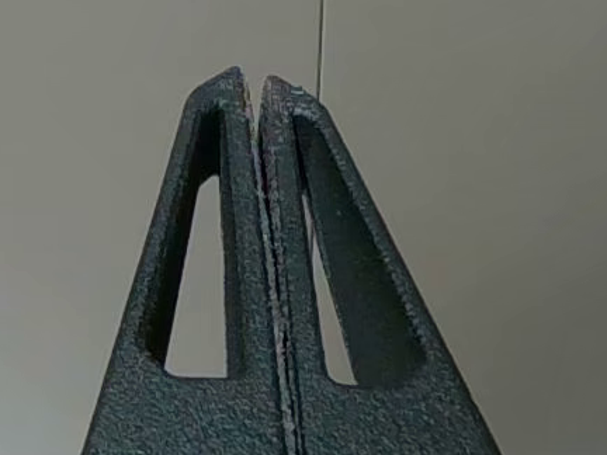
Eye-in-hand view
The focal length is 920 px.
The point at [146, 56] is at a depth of 31 cm.
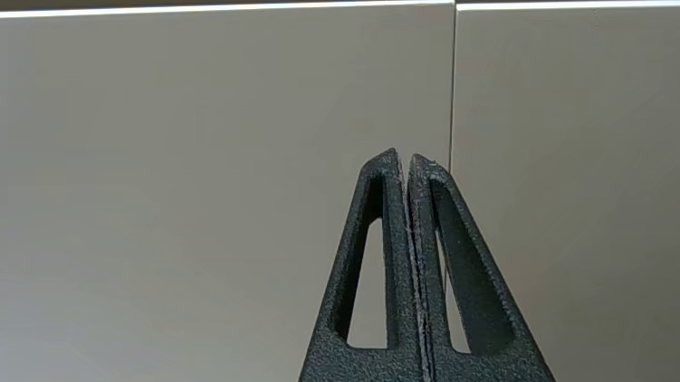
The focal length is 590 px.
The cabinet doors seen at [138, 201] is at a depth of 38 cm.
